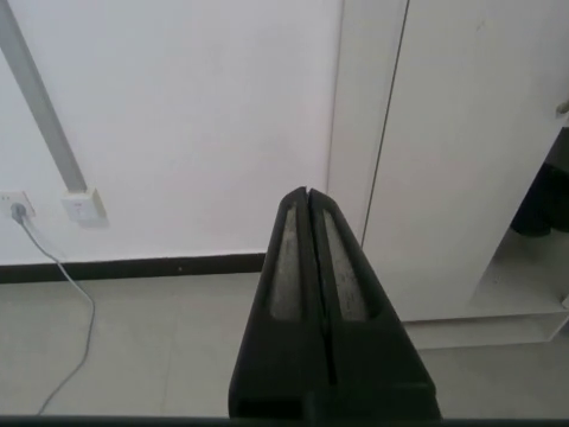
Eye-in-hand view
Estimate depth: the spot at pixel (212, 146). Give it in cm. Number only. 72.8
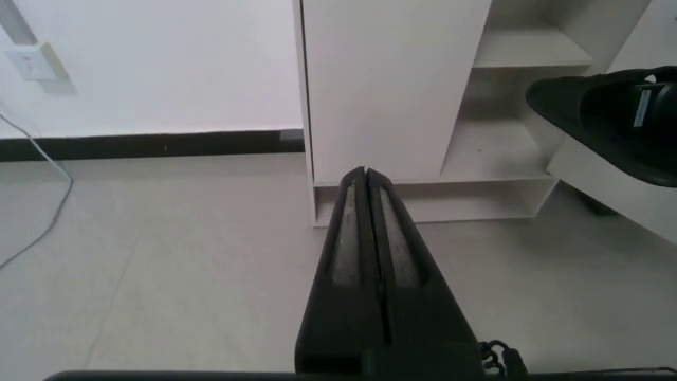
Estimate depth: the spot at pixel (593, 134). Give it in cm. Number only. 30.6
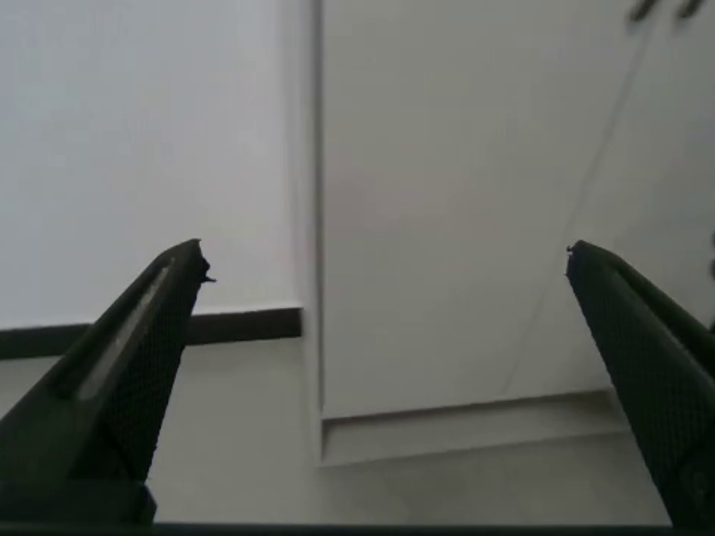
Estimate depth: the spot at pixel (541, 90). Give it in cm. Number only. 33.7
